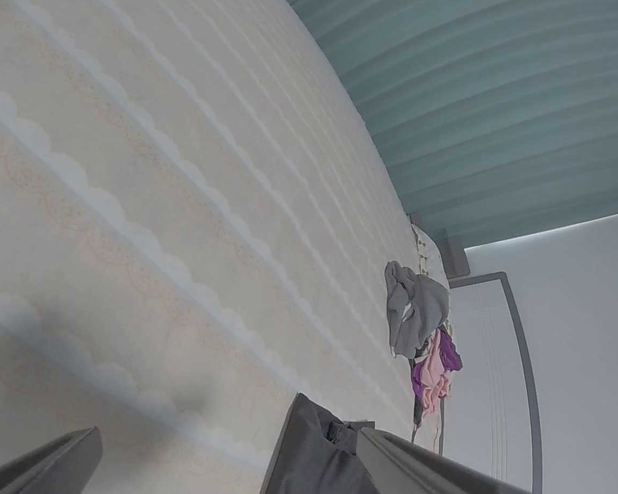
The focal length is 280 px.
the surface at <237, 286> rearward offset from the surface at <179, 261>: 0.041 m.
estimated 3D distance, the surface at <110, 327> to the surface at <317, 107>: 0.589 m.
the surface at <54, 332> depth: 0.086 m.
the surface at <317, 107> distance from lens: 0.584 m.
viewer distance to the surface at <110, 327>: 0.112 m.
